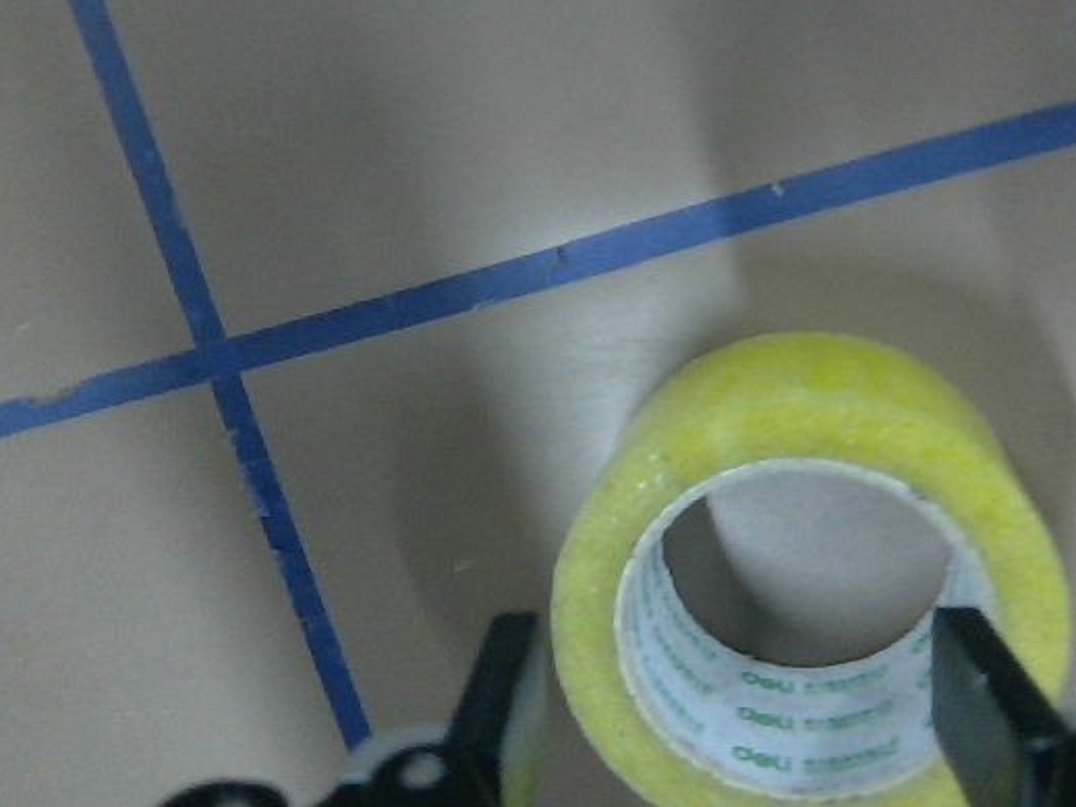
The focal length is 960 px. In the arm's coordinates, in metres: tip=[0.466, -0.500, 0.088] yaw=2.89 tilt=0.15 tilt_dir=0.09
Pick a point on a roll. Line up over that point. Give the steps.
Roll: at (697, 722)
Going straight down, the gripper lands at: (761, 478)
Error right in the image ≈ -0.014 m
Error up in the image ≈ -0.049 m
Image right, in the arm's axes = (cos(yaw), sin(yaw)) = (cos(2.89), sin(2.89)) = (-0.969, 0.249)
Image up, in the arm's axes = (-sin(yaw), cos(yaw)) = (-0.249, -0.969)
Move = error right × image right + error up × image up = -0.014 × (-0.969, 0.249) + (-0.049) × (-0.249, -0.969) = (0.026, 0.044) m
New position = tip + move = (0.466, -0.500) + (0.026, 0.044) = (0.492, -0.456) m
Distance to move = √(0.026² + 0.044²) = 0.051 m
Lined up before moving (within 0.02 m)? 0.051 ≥ 0.02, so no
